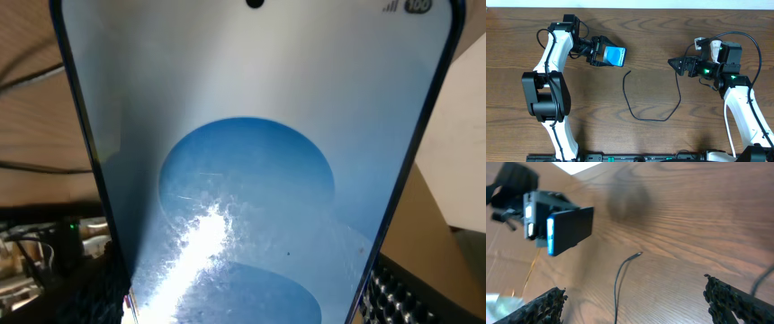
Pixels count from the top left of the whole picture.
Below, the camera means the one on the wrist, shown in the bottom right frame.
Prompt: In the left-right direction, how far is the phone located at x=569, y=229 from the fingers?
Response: 113 mm to the left

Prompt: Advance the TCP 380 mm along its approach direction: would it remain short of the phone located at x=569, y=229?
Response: no

